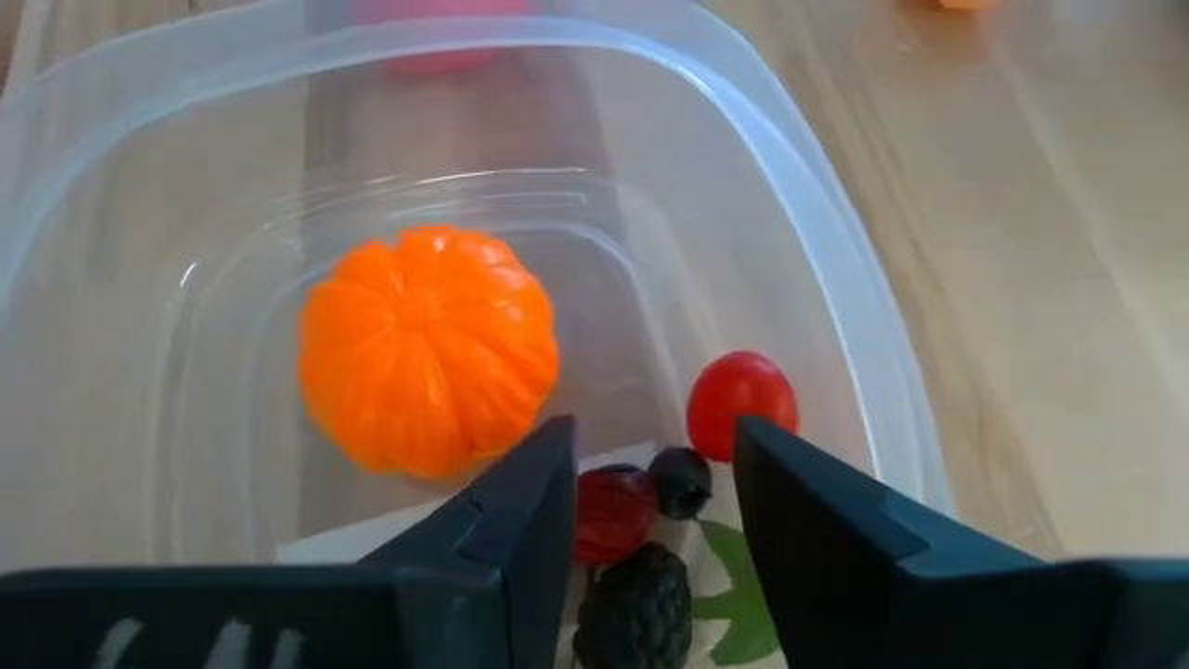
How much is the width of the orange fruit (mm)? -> around 50 mm
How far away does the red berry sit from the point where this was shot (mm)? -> around 125 mm
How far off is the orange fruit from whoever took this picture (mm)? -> around 114 mm
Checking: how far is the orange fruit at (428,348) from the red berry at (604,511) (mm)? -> around 49 mm
